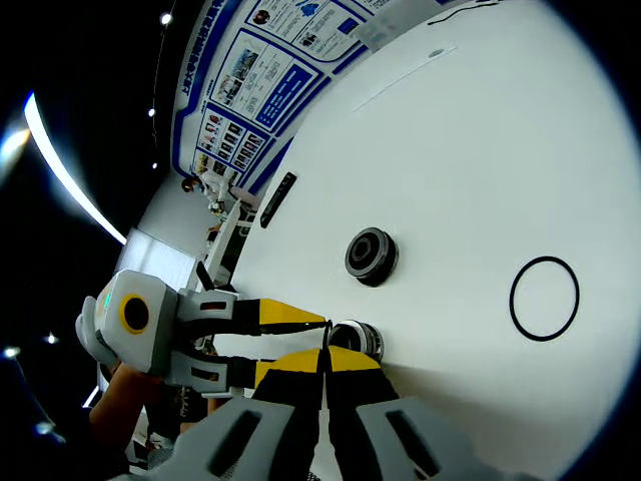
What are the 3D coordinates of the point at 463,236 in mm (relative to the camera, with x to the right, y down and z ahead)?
(89, -7, 115)

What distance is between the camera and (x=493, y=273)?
3.54 inches

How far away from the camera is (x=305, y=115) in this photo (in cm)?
207.6

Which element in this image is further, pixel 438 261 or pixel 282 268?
pixel 282 268

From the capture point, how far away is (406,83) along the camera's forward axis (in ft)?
0.88

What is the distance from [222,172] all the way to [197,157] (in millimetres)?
553

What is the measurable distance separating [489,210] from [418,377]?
11.1 centimetres

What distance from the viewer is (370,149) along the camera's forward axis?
0.26 m

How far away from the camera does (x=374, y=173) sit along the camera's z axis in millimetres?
230

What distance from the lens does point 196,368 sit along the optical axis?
0.12m

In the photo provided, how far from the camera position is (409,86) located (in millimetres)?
254

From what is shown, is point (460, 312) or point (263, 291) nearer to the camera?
point (460, 312)

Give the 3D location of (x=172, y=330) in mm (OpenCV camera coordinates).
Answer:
(-124, 67, 131)

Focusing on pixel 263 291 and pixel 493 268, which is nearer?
pixel 493 268

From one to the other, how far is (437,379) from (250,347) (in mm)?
289

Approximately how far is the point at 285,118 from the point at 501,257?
2639mm

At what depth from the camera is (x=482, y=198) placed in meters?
0.11

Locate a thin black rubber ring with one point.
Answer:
(326,334)
